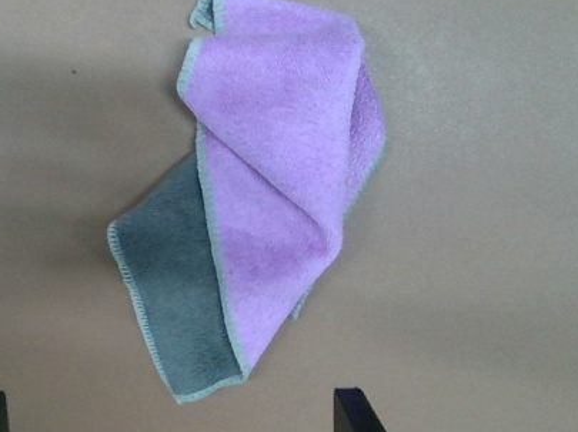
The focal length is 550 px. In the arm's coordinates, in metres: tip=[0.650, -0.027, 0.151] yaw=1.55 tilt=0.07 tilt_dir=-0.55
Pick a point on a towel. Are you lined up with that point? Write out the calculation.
Towel: pixel (223, 253)
Where the gripper would land: (196, 252)
Offset right in the image ≈ 0.015 m
Offset up in the image ≈ 0.001 m
Image right, in the arm's axes = (cos(yaw), sin(yaw)) = (cos(1.55), sin(1.55)) = (0.021, 1.000)
Image up, in the arm's axes = (-sin(yaw), cos(yaw)) = (-1.000, 0.021)
Move = offset right × image right + offset up × image up = 0.015 × (0.021, 1.000) + 0.001 × (-1.000, 0.021) = (-0.001, 0.015) m
Goal = tip + move = (0.650, -0.027) + (-0.001, 0.015) = (0.649, -0.012) m
Distance to move = √((-0.001)² + 0.015²) = 0.015 m
Lined up (within 0.02 m)? 0.015 < 0.02, so yes
